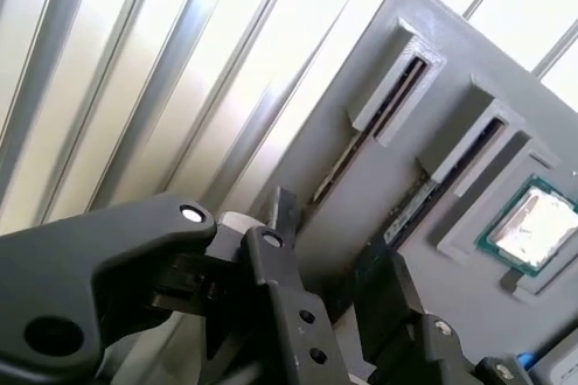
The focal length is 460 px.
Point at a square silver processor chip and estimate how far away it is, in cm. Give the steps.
Location: (542, 221)
Endpoints: (506, 256), (564, 198)
Size in pixels = √((564 − 506)² + (256 − 198)²) = 82 px
Real size ≈ 3.3 cm
Depth = focal length × real size / size in pixels = 460 × 3.3 / 82 = 18.5 cm
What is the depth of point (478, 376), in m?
0.12
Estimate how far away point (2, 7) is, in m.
0.16
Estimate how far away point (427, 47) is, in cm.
14.7
